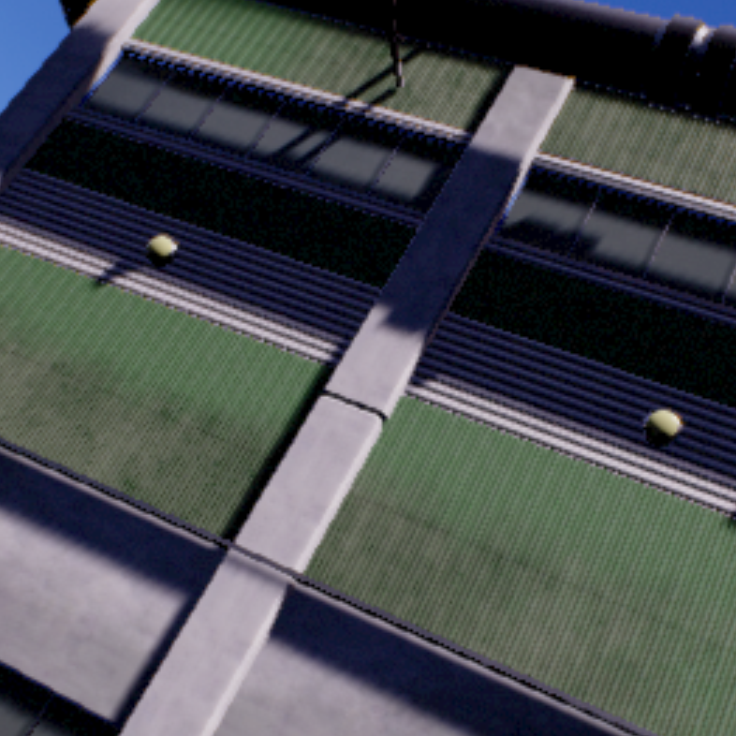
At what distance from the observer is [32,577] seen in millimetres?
12010

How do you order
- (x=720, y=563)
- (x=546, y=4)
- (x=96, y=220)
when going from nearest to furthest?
(x=720, y=563) < (x=546, y=4) < (x=96, y=220)

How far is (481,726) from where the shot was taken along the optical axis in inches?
394

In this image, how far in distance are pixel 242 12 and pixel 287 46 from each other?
134 cm

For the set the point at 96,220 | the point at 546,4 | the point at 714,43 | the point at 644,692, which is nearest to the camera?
the point at 644,692

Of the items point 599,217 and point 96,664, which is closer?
point 96,664

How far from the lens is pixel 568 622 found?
1048 cm

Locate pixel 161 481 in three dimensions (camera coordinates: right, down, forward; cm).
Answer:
(-282, 161, 1246)

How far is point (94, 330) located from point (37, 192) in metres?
3.20

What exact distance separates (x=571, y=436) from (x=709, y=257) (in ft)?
11.9

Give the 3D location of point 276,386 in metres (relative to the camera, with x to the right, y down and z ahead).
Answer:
(-1.28, 0.31, 12.99)

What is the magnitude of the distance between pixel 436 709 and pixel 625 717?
2182mm

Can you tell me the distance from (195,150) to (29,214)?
2917 millimetres

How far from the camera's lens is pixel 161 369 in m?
13.5

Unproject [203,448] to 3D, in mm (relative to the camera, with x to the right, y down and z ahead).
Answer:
(-2270, 1161, 12636)

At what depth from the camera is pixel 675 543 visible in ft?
35.4

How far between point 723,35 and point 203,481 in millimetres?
9331

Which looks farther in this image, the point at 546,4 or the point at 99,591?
the point at 546,4

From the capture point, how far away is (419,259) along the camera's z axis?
1349 cm

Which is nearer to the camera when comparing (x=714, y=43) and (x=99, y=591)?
(x=99, y=591)

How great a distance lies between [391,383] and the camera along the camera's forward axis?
40.8 ft

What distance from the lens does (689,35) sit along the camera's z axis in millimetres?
12737

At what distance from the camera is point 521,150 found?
46.9 feet
